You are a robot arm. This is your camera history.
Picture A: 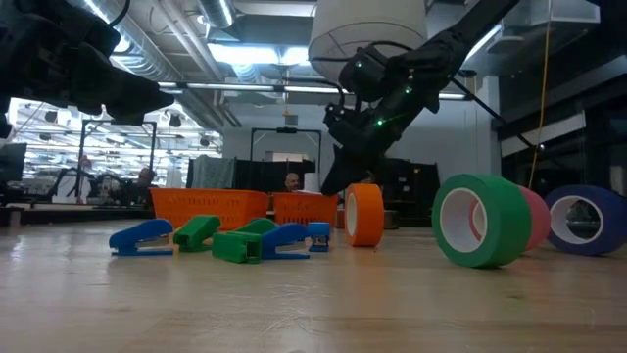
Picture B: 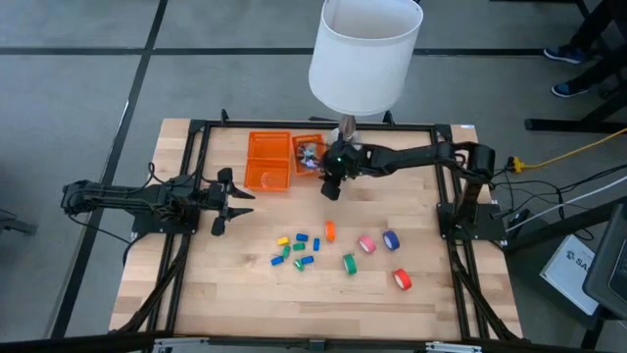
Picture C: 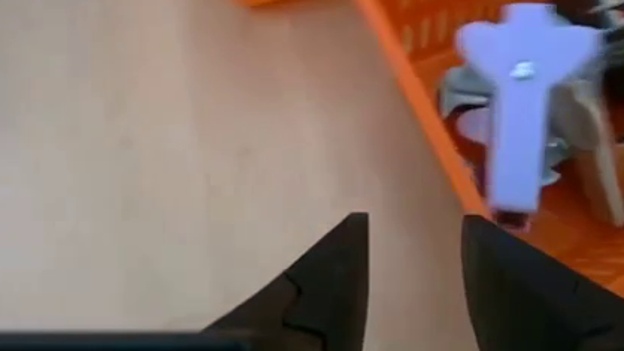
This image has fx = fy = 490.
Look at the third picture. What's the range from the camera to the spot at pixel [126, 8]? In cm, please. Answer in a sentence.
It's 21.0 cm away.
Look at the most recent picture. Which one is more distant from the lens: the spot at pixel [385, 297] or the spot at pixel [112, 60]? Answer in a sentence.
The spot at pixel [112, 60] sits farther back.
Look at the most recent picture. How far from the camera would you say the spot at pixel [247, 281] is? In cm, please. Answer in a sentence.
It's roughly 16.8 cm from the lens.
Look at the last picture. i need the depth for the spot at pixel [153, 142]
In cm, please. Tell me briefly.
About 18.9 cm from the camera.
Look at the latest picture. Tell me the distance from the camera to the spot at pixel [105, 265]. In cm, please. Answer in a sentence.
It's about 17.7 cm away.
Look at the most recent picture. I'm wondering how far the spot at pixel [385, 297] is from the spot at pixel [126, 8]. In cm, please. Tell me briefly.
~15.8 cm
